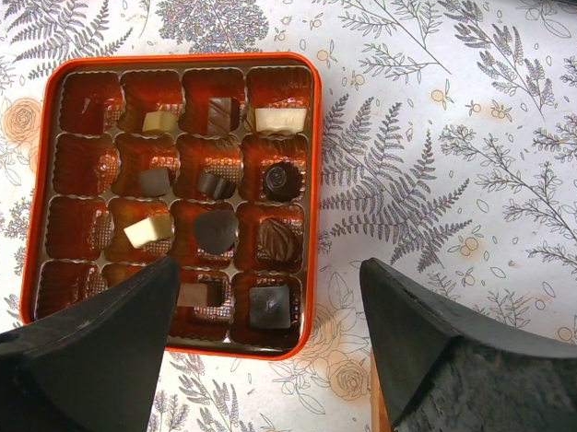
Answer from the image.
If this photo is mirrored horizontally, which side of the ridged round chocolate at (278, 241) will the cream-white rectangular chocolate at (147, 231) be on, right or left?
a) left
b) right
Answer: b) right
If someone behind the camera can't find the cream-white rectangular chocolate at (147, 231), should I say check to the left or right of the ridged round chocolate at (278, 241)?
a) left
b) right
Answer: a) left
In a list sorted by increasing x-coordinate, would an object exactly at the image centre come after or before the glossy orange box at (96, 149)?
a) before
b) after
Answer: b) after
